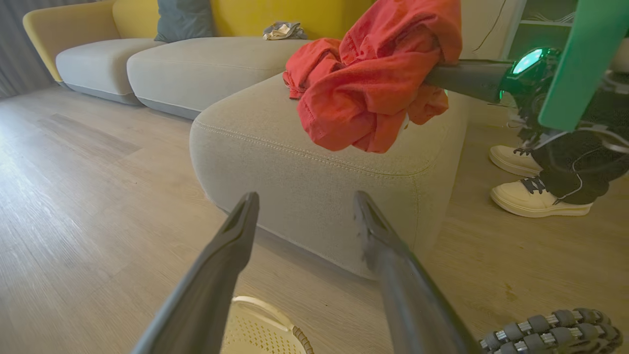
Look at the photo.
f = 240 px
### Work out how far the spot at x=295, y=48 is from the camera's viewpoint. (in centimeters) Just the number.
100.3

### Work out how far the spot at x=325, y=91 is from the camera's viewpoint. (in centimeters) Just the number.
20.6

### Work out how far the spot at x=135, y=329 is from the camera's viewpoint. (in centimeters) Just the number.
49.1

